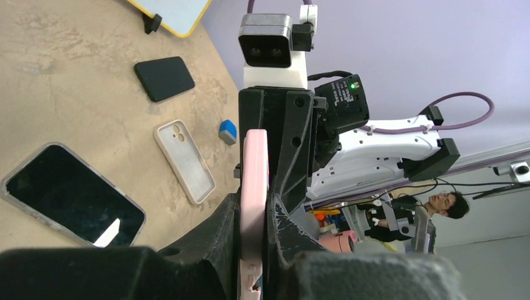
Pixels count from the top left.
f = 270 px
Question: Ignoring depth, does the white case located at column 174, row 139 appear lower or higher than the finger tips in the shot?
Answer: In the shot, the white case located at column 174, row 139 appears higher than the finger tips.

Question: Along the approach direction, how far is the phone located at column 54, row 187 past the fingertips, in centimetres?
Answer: The phone located at column 54, row 187: 8.2 cm.

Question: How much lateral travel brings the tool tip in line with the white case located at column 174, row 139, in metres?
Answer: My estimate is 0.162 m left.

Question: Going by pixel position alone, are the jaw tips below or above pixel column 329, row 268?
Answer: In the camera image, the jaw tips are above pixel column 329, row 268.

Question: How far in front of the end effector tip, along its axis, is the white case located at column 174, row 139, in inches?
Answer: 10.2 in ahead.

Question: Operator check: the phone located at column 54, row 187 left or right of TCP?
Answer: left

